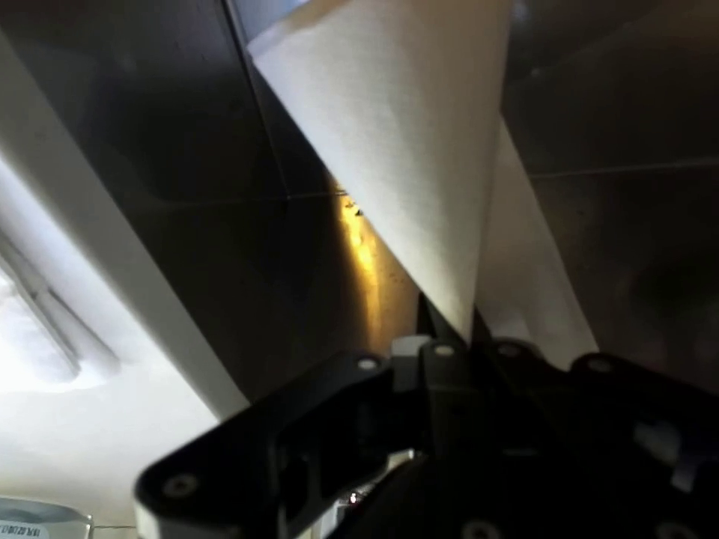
Q1. From where this photo was taken, how far away is point [487, 329] in metres?
A1. Approx. 0.144 m

Q2. What's the straight distance from point [205, 323] over to point [428, 364] in metres?
A2. Approx. 0.092 m

Q3. Where along the depth axis is point [449, 153], counting from the camera in metres?
A3. Approx. 0.129 m

Q4. Is point [428, 364] less than 0.2 m from the camera?
A4. Yes

Q5. Depth-wise, point [205, 323] or point [45, 503]: which comes first?
A5. Point [205, 323]

Q6. is point [399, 233] closer than 0.07 m to the camera
A6. No

Q7. What distance is there between point [487, 329] and point [449, 153] in metres?
A7. Approx. 0.047 m

